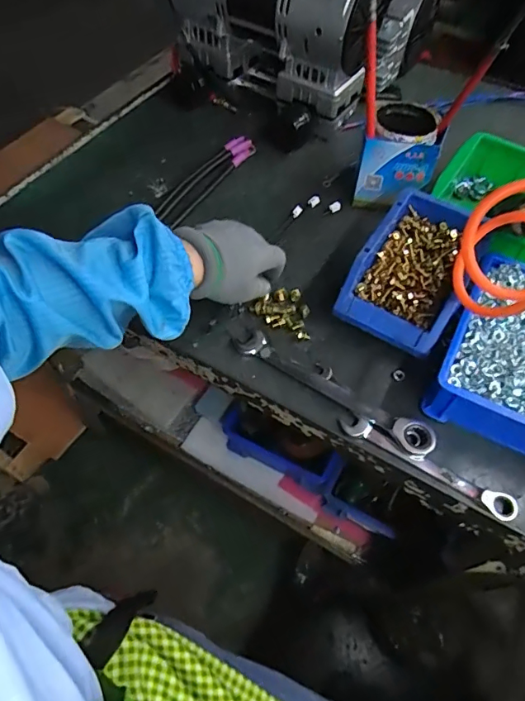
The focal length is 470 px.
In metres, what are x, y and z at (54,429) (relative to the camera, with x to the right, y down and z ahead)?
(-0.496, 0.189, 1.120)

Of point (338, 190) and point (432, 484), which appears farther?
point (338, 190)

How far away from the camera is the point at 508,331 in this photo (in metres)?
0.469

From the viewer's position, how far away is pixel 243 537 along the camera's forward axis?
1097 millimetres

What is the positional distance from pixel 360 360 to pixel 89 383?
2.018ft

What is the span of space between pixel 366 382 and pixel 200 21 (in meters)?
0.630

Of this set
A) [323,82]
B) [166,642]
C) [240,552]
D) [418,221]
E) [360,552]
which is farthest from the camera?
[240,552]

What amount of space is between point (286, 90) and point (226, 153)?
5.15 inches

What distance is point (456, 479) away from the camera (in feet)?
1.453

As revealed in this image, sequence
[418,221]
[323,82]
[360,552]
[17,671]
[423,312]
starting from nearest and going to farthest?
[17,671] < [423,312] < [418,221] < [323,82] < [360,552]

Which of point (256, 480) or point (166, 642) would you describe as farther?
point (256, 480)

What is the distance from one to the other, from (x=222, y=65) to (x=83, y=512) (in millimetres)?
1021

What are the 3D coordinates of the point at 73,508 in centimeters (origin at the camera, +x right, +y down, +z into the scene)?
(-46.8, 39.1, 115.8)

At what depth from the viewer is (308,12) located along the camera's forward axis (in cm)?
59.8

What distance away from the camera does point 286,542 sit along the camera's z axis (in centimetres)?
105.9

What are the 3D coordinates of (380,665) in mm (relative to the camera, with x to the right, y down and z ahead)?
(258, 691, 1028)

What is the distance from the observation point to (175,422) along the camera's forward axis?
90.9 cm

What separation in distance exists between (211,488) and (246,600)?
0.256m

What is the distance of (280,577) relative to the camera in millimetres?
1044

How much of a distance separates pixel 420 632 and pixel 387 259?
0.797 metres

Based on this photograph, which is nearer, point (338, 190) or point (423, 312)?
point (423, 312)

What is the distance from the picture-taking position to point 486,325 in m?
0.472

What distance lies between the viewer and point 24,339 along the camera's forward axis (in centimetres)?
36.2
